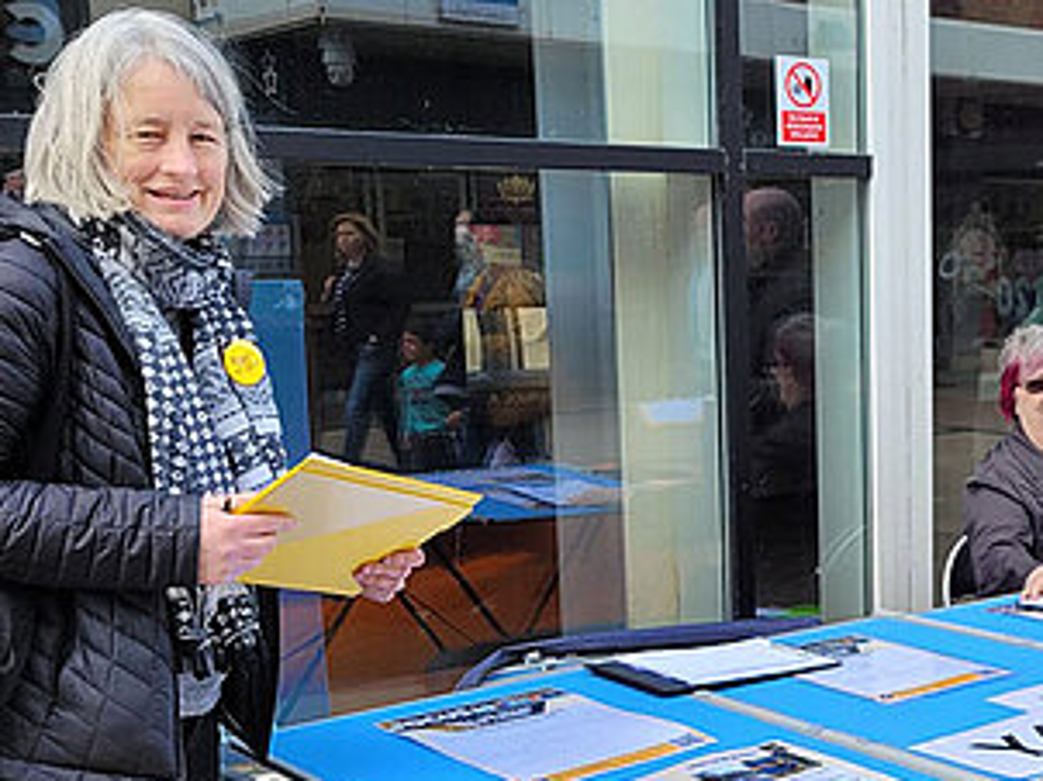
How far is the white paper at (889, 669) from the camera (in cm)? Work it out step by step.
Edges: (802, 644), (977, 683)
Actual size: about 30.5 cm
Size in the image = sqrt((977 - 802)^2 + (683 - 644)^2) = 179 px
Focal length: about 1630 px
Depth = focal length * actual size / size in the image = 1630 * 30.5 / 179 = 277.7 cm
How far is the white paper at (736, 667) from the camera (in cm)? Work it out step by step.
Edges: (614, 657), (831, 663)
Actual size: about 38.1 cm
Size in the image = sqrt((831 - 614)^2 + (663 - 657)^2) = 217 px
Depth = focal length * actual size / size in the image = 1630 * 38.1 / 217 = 286.2 cm
